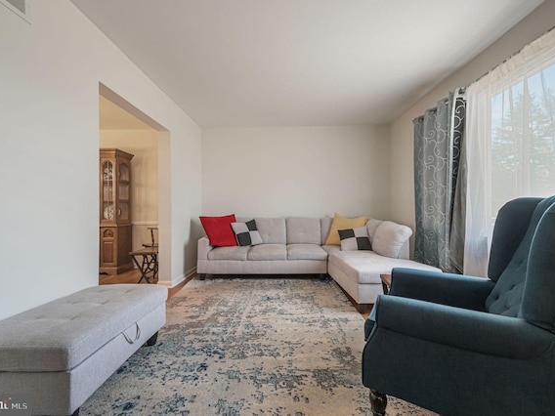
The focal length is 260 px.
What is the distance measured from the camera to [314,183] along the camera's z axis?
460 centimetres

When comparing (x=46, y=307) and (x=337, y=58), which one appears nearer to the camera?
(x=46, y=307)

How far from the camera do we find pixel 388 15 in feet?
6.14

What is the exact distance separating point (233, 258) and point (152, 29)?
2762mm

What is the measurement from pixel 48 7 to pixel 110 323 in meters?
2.02

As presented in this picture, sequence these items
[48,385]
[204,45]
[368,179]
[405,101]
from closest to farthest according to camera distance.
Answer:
[48,385], [204,45], [405,101], [368,179]

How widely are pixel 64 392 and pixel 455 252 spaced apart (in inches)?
120

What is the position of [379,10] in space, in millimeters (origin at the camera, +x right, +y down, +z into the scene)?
(723, -1401, 1822)

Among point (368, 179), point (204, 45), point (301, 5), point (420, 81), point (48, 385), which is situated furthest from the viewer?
point (368, 179)

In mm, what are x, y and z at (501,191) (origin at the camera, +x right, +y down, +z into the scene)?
(1812, -130, 2081)

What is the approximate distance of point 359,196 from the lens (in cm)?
458

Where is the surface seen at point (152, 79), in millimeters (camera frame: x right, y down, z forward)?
(-1399, -1441, 2876)

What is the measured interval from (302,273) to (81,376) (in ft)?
9.73

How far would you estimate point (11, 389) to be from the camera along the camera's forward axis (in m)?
1.10

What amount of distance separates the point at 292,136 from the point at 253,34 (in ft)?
8.43

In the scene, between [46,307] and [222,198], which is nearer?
[46,307]

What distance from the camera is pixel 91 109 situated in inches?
79.3

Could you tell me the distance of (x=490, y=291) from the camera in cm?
140

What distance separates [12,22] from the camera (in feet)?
4.72

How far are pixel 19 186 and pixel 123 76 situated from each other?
4.75ft

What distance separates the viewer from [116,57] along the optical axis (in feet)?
7.52

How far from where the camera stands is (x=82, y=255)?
75.9 inches
